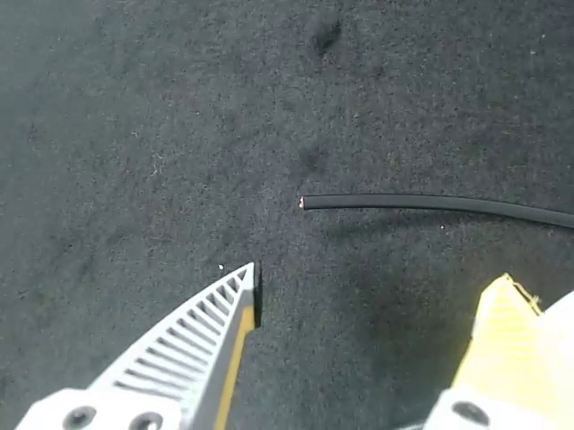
closer to camera (the point at (317, 88) vs the point at (395, 203)) ... point at (395, 203)
the point at (409, 235) range from camera (centimeters) ... 16.0
the point at (73, 151) camera range (centimeters) ... 22.6
the point at (20, 372) distance from viewpoint (centimeters) ... 19.5
